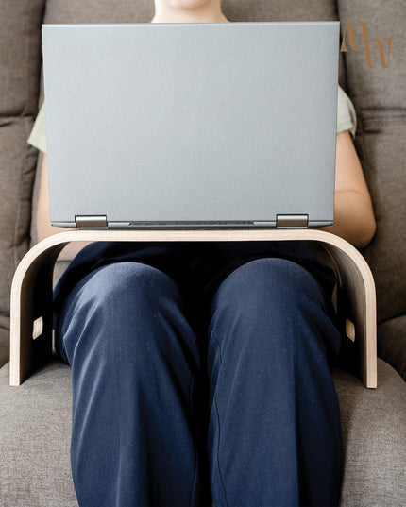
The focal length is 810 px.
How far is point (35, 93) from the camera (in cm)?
131.5
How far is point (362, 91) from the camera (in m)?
1.29
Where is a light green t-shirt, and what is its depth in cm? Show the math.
Location: (343, 123)
Endpoints: (31, 134), (354, 114)
Size in the image = √((354 − 31)² + (134 − 114)²) = 324 px
Physical size ≈ 48.7 cm
Distance = focal length × physical size ÷ size in the image = 810 × 48.7 ÷ 324 = 121.8 cm
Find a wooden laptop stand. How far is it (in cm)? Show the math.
Location: (52, 246)
Endpoints: (12, 295), (372, 283)
Size in the image = √((372 − 12)² + (295 − 283)²) = 360 px
Physical size ≈ 40.8 cm
Distance = focal length × physical size ÷ size in the image = 810 × 40.8 ÷ 360 = 91.8 cm
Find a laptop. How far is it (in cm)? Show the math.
Location: (190, 124)
Endpoints: (48, 124), (334, 124)
Size in the image = 334 − 48 = 286 px
Physical size ≈ 29.4 cm
Distance = focal length × physical size ÷ size in the image = 810 × 29.4 ÷ 286 = 83.3 cm
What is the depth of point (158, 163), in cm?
83.5
